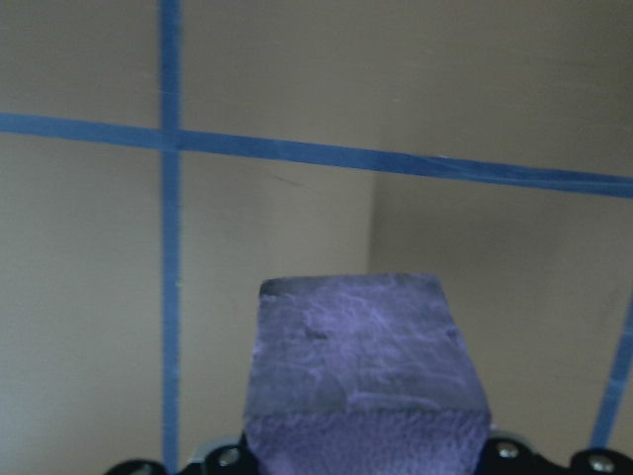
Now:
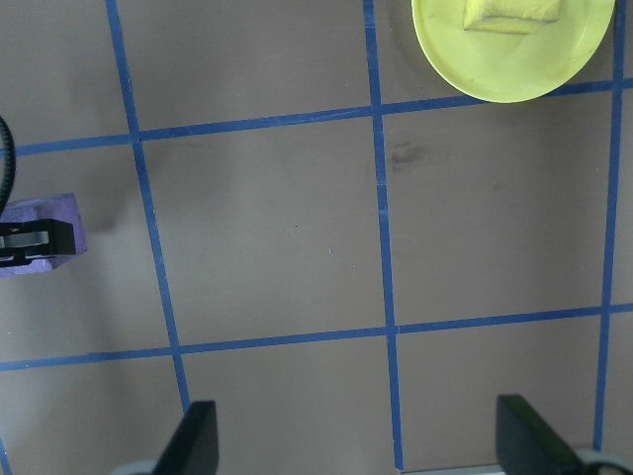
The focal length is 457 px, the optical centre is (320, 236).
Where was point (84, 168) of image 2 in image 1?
[63, 177]
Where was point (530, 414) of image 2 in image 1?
on the gripper
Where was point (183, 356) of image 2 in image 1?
out of view
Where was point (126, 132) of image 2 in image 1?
[156, 125]
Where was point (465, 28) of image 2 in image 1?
out of view
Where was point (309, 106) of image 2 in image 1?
[537, 153]
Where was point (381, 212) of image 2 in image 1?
[608, 379]
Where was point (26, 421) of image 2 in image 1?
out of view
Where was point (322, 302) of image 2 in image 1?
out of view
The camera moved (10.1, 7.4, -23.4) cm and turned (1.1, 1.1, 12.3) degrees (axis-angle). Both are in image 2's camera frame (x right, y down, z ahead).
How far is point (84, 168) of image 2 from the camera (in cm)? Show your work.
In image 1: (63, 177)
Lens distortion: small
With the camera's turn undone = (63, 177) rotated by (-1.1, -1.1, -12.3) degrees = (46, 243)
Shift in y = 243 - 168 = 75 px
Pixels from centre = 243 - 236 = 7 px
Depth = (focal length * move down - pixels from centre * move ahead) / shift = (457 * 7.4 - 7 * (-23.4)) / 75 = (3381.8 - (-163.8)) / 75 = 3545.6 / 75 = 47.3 cm
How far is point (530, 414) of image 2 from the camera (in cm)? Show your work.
In image 1: it moves with the camera, so can't triangulate
Estimated depth ~ 13.0 cm
